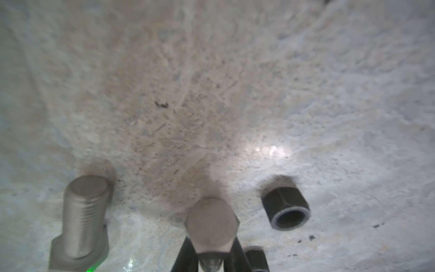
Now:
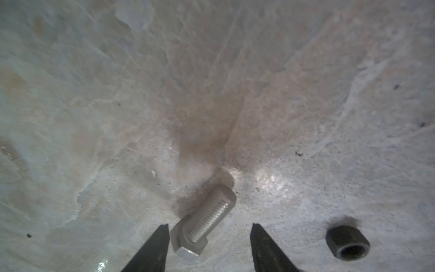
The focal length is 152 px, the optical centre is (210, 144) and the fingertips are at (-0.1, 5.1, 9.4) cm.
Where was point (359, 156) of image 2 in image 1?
[252, 85]
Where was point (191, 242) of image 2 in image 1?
[71, 259]
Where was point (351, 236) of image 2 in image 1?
[283, 201]
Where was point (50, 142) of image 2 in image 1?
out of view
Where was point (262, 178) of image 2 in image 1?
[137, 153]
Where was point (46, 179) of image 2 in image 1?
out of view
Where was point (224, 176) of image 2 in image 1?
[86, 164]
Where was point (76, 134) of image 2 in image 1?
out of view
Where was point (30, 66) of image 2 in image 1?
out of view
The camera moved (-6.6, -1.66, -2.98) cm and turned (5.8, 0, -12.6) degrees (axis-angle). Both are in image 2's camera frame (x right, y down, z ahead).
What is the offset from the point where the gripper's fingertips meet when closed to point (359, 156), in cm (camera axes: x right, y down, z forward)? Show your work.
In image 1: (252, 85)
Lens distortion: small
With the camera's turn undone = (252, 85) rotated by (-5.8, 0, 12.6) degrees = (261, 112)
Shift in x = 261 - 359 = -98 px
Pixels from centre = 261 - 210 = 51 px
Depth = (focal length * move right - pixels from centre * move ahead) / shift = (152 * (-6.6) - 51 * (-2.98)) / (-98) = (-1003.2 - (-151.98)) / (-98) = -851.22 / (-98) = 8.7 cm
Right of the camera = (x - centre x) * depth / focal length = (359 - 210) * 8.7 / 152 = 8.5 cm
Down from the camera = (y - centre y) * depth / focal length = (156 - 144) * 8.7 / 152 = 0.7 cm
From the fingertips = (right, down, depth) - fingertips = (8.5, 0.7, 8.7) - (-0.1, 5.1, 9.4) = (8.6, -4.4, -0.7) cm
If I closed now, would that point be between the fingertips? no
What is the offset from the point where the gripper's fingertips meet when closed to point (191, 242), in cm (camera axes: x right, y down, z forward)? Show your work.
In image 1: (71, 259)
Lens distortion: small
With the camera's turn undone = (71, 259) rotated by (-5.8, 0, 12.6) degrees = (35, 248)
Shift in x = 35 - 191 = -156 px
Pixels from centre = 35 - 210 = -175 px
Depth = (focal length * move right - pixels from centre * move ahead) / shift = (152 * (-6.6) - (-175) * (-2.98)) / (-156) = (-1003.2 - 521.5) / (-156) = -1524.7 / (-156) = 9.8 cm
Right of the camera ~ -1.2 cm
Down from the camera ~ 5.8 cm
From the fingertips = (right, down, depth) - fingertips = (-1.2, 5.8, 9.8) - (-0.1, 5.1, 9.4) = (-1.1, 0.7, 0.4) cm
If I closed now, would that point be between the fingertips? yes
